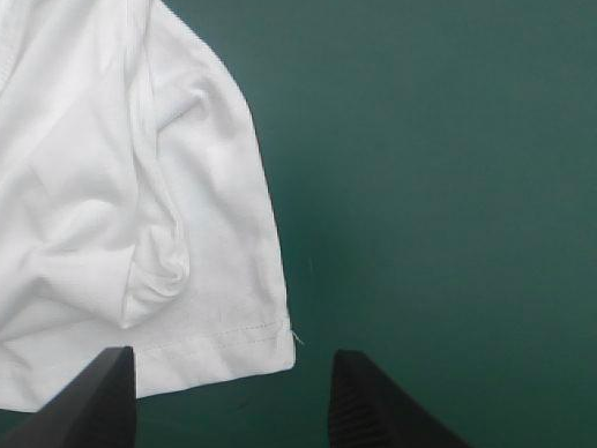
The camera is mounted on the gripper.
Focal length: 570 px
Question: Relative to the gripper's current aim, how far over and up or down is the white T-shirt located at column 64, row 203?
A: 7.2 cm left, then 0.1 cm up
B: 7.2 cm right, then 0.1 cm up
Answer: A

